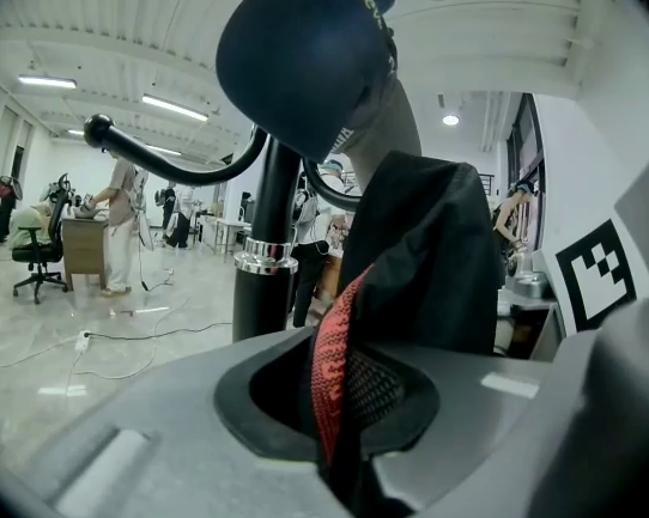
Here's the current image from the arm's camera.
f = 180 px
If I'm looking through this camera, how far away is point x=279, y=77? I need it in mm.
68 mm
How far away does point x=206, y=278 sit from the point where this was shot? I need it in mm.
2379 mm
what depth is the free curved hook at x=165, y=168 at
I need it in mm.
83 mm
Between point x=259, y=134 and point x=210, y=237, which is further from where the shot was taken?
Point x=210, y=237
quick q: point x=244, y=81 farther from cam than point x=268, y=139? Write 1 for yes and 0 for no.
0
